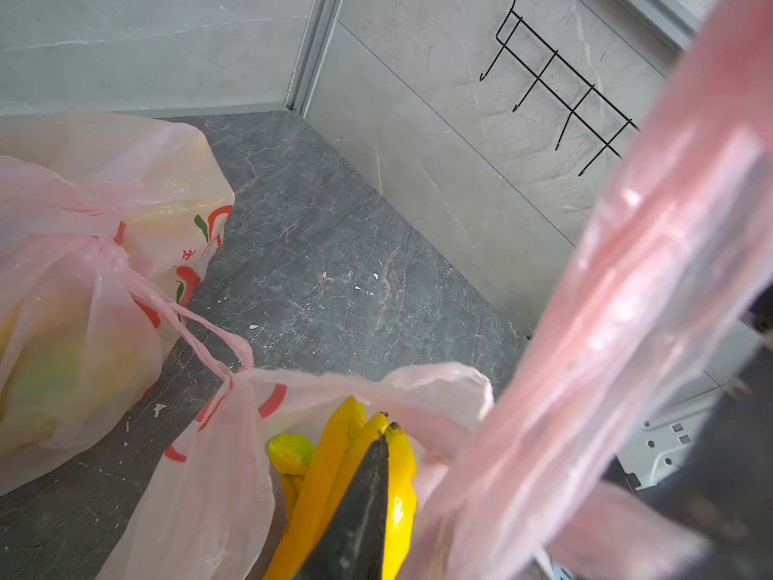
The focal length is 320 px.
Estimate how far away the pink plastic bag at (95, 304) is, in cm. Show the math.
Real span ≈ 22.4 cm
Opposite edges: (95, 113), (95, 442)
Span in the image = 442 - 113 = 329 px
Depth = focal length × real span / span in the image = 320 × 22.4 / 329 = 21.8 cm
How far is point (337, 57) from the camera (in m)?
0.674
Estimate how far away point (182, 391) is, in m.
0.305
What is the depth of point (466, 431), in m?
0.130
